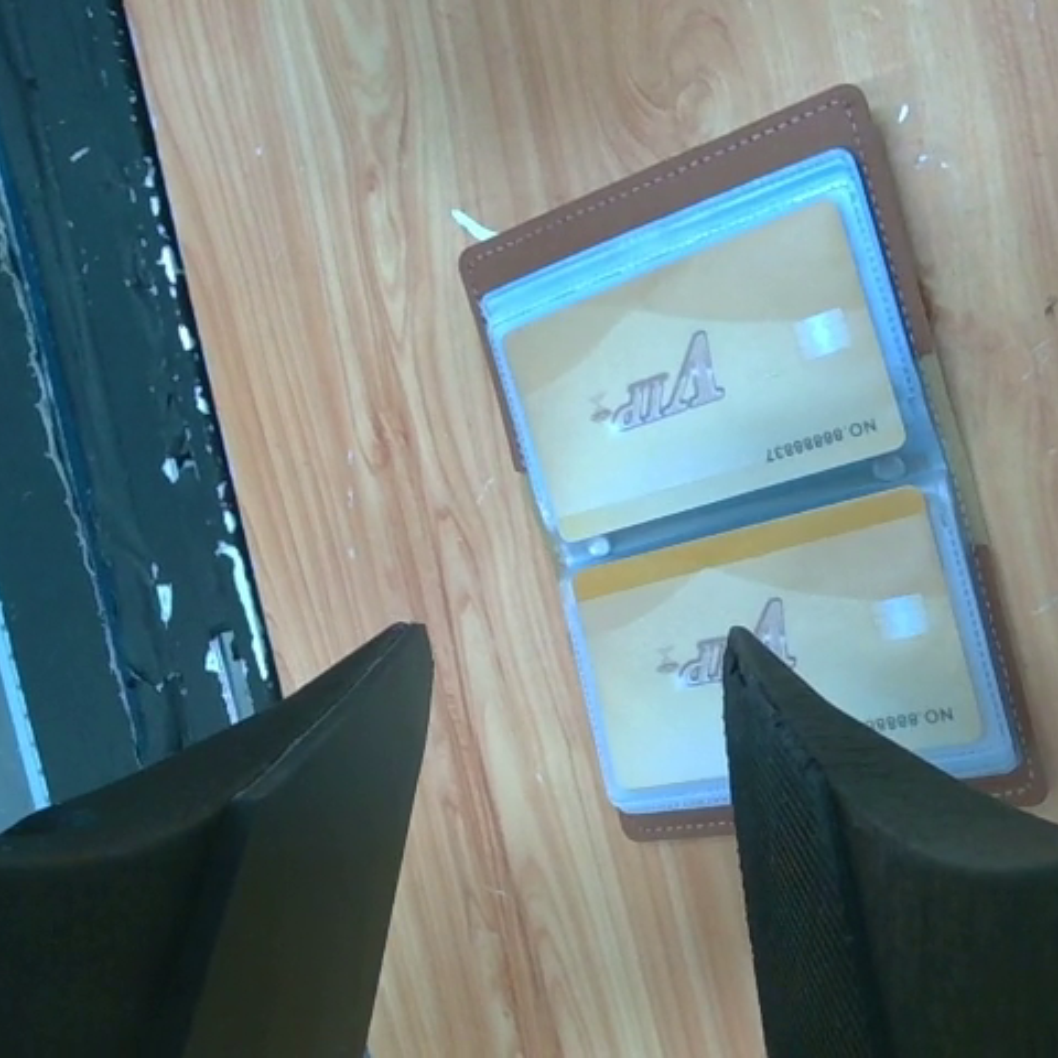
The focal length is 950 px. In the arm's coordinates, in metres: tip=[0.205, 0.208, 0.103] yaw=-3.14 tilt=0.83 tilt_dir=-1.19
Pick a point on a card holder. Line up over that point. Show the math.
Card holder: pixel (699, 307)
Where the gripper would land: (700, 576)
Offset right in the picture ~ -0.001 m
Offset up in the picture ~ 0.060 m
Picture right, in the arm's axes = (cos(yaw), sin(yaw)) = (cos(-3.14), sin(-3.14)) = (-1.000, -0.002)
Picture up, in the arm's axes = (-sin(yaw), cos(yaw)) = (0.002, -1.000)
Move = offset right * picture right + offset up * picture up = -0.001 * (-1.000, -0.002) + 0.060 * (0.002, -1.000) = (0.001, -0.060) m
Goal = tip + move = (0.205, 0.208) + (0.001, -0.060) = (0.206, 0.148) m
Length of the move = sqrt(0.001**2 + (-0.060)**2) = 0.060 m
Already lined up (within 0.02 m)? 0.060 >= 0.02, so no
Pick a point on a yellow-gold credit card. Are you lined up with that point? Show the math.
Yellow-gold credit card: pixel (699, 380)
Where the gripper would land: (700, 576)
Offset right in the picture ~ -0.001 m
Offset up in the picture ~ 0.044 m
Picture right, in the arm's axes = (cos(yaw), sin(yaw)) = (cos(-3.14), sin(-3.14)) = (-1.000, -0.002)
Picture up, in the arm's axes = (-sin(yaw), cos(yaw)) = (0.002, -1.000)
Move = offset right * picture right + offset up * picture up = -0.001 * (-1.000, -0.002) + 0.044 * (0.002, -1.000) = (0.001, -0.044) m
Goal = tip + move = (0.205, 0.208) + (0.001, -0.044) = (0.206, 0.164) m
Length of the move = sqrt(0.001**2 + (-0.044)**2) = 0.044 m
Lined up (within 0.02 m)? 0.044 >= 0.02, so no
